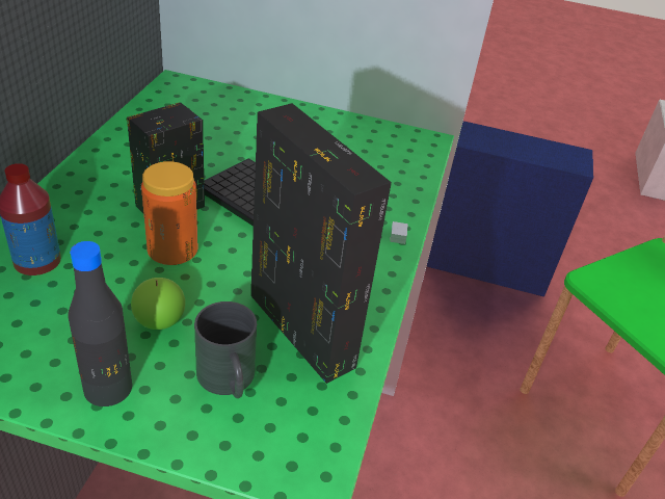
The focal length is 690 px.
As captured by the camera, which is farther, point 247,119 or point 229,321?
point 247,119

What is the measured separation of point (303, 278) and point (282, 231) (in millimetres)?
66

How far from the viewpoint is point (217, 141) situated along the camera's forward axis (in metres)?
1.358

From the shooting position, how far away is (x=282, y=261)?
3.005 ft

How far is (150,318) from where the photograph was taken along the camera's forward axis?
3.052ft

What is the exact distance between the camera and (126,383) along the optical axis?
0.863 meters

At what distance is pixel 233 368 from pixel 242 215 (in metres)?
0.369

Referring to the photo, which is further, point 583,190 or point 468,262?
point 468,262

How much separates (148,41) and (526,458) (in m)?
1.448

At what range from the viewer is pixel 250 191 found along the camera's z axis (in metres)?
1.217

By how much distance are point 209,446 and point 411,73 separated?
0.886m

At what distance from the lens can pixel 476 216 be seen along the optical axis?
2306 millimetres

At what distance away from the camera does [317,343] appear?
909mm

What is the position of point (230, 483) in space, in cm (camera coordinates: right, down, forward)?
(-11.8, 27.1, 80.1)

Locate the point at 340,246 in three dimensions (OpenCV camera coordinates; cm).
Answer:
(0.9, -0.3, 78.4)

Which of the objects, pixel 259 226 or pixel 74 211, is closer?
pixel 259 226

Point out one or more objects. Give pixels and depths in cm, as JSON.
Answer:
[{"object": "jar", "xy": [169, 212], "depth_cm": 100.1}, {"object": "mug", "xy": [225, 358], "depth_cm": 85.0}, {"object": "box", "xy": [315, 237], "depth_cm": 82.4}, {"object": "bottle", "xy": [98, 331], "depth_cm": 77.8}]

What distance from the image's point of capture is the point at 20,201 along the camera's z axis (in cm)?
95.1
